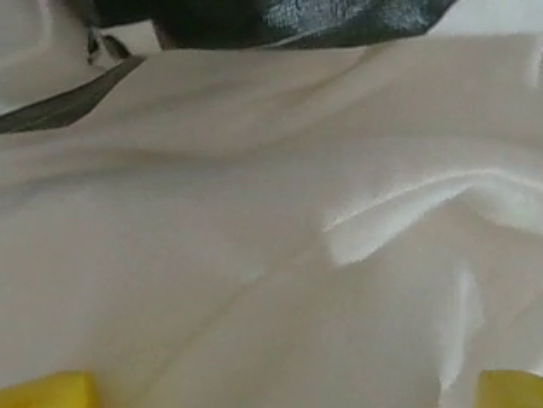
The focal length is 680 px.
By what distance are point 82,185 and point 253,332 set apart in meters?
0.03

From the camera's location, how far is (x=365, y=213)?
109mm

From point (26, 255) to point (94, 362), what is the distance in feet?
0.06

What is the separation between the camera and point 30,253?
10.0cm

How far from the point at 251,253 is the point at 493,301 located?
0.04 m

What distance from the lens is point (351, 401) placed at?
0.11 m

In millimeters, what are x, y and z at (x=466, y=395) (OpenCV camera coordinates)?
(32, 31, 112)

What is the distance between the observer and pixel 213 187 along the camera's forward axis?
0.331 ft

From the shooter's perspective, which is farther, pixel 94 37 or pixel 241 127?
pixel 241 127

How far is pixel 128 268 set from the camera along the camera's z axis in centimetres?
9.7

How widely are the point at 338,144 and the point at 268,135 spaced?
1.1 cm

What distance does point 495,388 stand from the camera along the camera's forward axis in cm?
8.6

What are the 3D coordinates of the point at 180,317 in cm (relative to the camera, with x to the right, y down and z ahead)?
(-1.3, 1.6, 9.7)

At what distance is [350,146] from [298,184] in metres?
0.01

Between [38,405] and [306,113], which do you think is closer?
[38,405]

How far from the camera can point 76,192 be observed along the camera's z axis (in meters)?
0.10

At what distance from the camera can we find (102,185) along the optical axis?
0.10 m

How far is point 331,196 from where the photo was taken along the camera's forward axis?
10.6 centimetres

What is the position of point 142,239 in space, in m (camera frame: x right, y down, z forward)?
(-0.018, 0.005, 0.098)

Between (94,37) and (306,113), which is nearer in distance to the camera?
(94,37)
